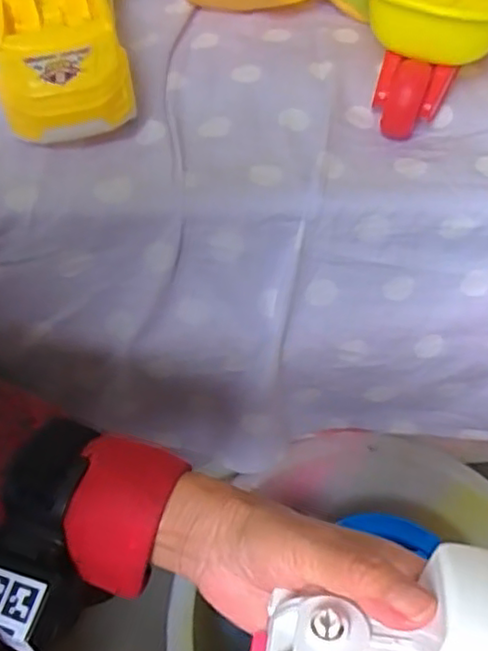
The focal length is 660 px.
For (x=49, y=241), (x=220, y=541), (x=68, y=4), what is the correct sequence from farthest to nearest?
(x=68, y=4) > (x=49, y=241) > (x=220, y=541)

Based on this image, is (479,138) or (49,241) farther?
(479,138)

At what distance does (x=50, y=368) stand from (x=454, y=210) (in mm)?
303

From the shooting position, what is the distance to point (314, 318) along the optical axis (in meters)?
0.48

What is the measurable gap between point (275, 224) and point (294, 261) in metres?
0.03

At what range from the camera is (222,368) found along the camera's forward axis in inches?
19.08

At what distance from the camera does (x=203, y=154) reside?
44.2cm

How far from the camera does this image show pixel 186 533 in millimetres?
297

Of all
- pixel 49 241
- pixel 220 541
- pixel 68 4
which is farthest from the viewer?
pixel 68 4

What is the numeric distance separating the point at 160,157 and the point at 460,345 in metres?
0.26

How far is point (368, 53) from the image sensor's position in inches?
20.73

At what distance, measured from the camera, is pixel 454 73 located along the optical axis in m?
0.49

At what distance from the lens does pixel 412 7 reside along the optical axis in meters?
0.42

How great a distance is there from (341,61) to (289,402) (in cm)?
26.7

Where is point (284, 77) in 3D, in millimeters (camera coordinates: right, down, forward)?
(30, -185, 491)

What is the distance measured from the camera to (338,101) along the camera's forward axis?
480mm

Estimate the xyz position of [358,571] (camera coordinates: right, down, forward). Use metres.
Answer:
(0.040, 0.085, 0.229)

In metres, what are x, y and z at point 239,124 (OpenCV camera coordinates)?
(-0.003, -0.140, 0.460)

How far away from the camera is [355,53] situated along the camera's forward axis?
522 mm

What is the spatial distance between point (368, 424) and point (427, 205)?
20.7cm

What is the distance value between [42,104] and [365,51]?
0.27 meters
